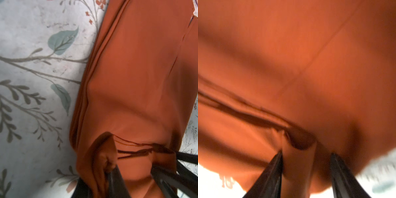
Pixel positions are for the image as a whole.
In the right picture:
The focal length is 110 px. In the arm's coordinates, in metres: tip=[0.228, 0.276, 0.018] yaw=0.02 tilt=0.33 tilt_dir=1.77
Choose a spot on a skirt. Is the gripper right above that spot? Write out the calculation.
Skirt: pixel (309, 51)
Where the gripper would land: (309, 160)
Offset right in the picture ≈ 0.000 m
Offset up in the picture ≈ 0.082 m
Picture right, in the arm's axes = (cos(yaw), sin(yaw)) = (cos(0.02), sin(0.02)) = (1.000, 0.020)
Picture up, in the arm's axes = (-sin(yaw), cos(yaw)) = (-0.020, 1.000)
Move = offset right × picture right + offset up × picture up = 0.000 × (1.000, 0.020) + 0.082 × (-0.020, 1.000) = (-0.002, 0.082) m
Goal = tip + move = (0.228, 0.276) + (-0.002, 0.082) = (0.226, 0.358) m
Length of the move = √((-0.002)² + 0.082²) = 0.082 m
Lined up (within 0.02 m)? 0.082 ≥ 0.02, so no
